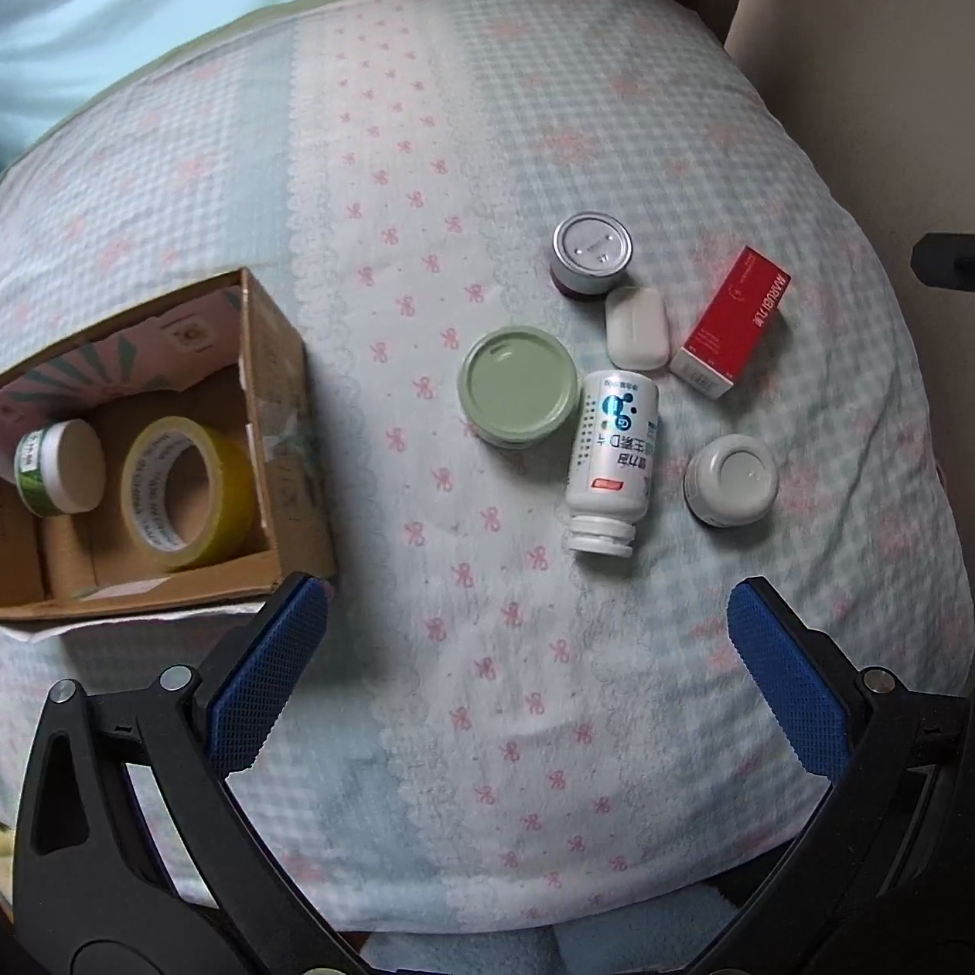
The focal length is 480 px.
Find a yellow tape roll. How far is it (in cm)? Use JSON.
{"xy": [185, 492], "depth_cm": 27.1}
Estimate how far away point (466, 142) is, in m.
0.337
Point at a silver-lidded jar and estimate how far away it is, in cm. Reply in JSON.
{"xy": [591, 250], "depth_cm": 29.0}
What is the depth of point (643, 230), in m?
0.333
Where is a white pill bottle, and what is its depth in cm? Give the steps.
Pixel: (610, 458)
Edge pixels: (599, 555), (625, 369)
Apparent size = √((625 - 599)² + (555 - 369)²) = 188 px
Physical size ≈ 10.7 cm
Distance from the camera = focal length × physical size / apparent size = 480 × 10.7 / 188 = 27.3 cm
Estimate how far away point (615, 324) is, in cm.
30.6
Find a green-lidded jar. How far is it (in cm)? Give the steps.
Pixel: (519, 386)
Edge pixels: (468, 422), (566, 348)
Apparent size = √((566 - 468)² + (422 - 348)²) = 123 px
Physical size ≈ 7.1 cm
Distance from the camera = focal length × physical size / apparent size = 480 × 7.1 / 123 = 27.7 cm
